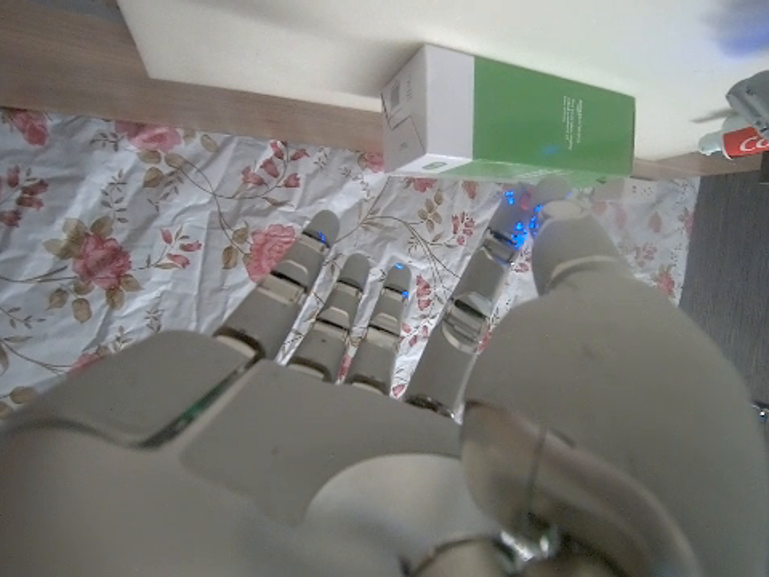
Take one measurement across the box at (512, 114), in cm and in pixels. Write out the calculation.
True span ≈ 21.0 cm
Edges: (382, 109), (635, 120)
Apparent span = √((635 - 382)² + (120 - 109)²) = 253 px
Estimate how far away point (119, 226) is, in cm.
43.6
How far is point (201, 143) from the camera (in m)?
0.46
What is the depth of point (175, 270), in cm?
47.0
